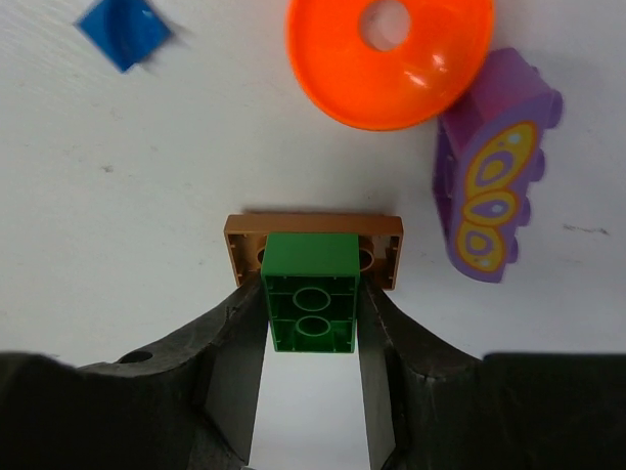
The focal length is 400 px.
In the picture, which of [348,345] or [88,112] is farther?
[348,345]

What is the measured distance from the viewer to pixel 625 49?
0.105 m

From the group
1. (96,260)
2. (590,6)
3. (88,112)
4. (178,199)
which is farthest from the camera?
(96,260)

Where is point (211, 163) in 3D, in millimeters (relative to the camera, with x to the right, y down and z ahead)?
(-36, -25, 142)

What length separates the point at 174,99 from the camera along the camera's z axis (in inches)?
4.98

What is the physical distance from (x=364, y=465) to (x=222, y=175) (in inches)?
11.77

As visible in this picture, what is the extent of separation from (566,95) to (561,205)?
0.141 ft

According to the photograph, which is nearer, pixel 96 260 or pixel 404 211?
pixel 404 211

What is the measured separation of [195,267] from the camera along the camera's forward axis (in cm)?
18.0

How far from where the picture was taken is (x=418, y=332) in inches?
3.54

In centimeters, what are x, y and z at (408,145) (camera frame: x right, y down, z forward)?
(3.1, -2.9, 13.1)

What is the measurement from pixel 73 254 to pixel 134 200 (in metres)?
0.050

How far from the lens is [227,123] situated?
0.130 meters

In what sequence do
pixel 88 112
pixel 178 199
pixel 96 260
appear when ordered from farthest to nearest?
1. pixel 96 260
2. pixel 178 199
3. pixel 88 112

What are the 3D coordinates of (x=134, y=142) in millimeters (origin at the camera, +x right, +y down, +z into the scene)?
(-61, -31, 138)

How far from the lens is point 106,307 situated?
206mm

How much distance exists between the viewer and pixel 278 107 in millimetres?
125

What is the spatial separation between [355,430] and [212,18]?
0.904ft

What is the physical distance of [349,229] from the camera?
14.3 centimetres

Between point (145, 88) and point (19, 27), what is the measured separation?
0.116 feet

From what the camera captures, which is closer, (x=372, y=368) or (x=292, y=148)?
(x=372, y=368)

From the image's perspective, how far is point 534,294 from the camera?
17.5 centimetres
